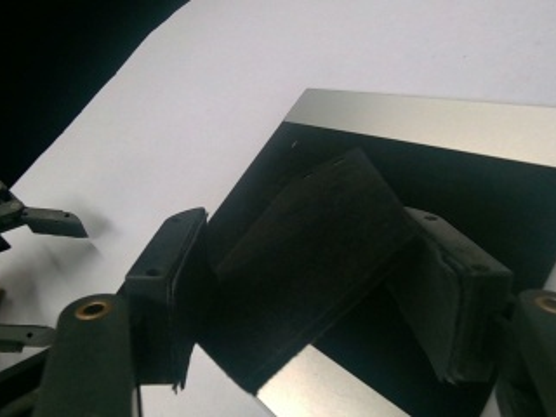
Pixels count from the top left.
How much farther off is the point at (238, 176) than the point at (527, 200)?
about 97 mm
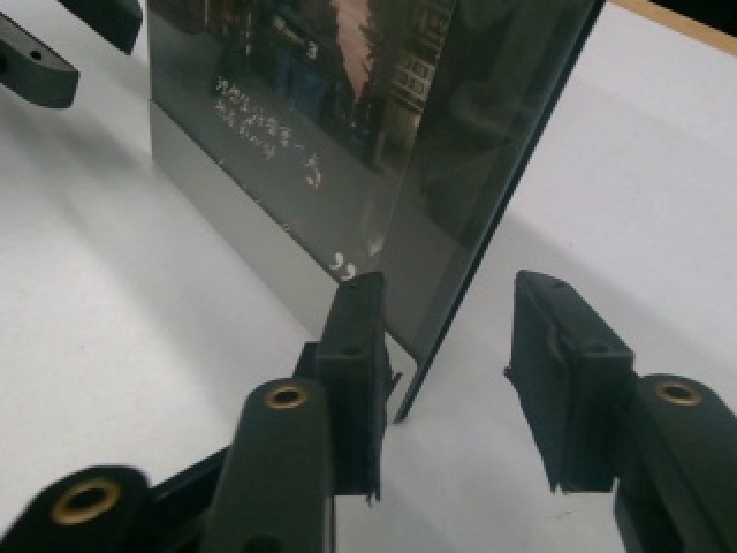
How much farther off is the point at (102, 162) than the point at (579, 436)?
about 147 mm
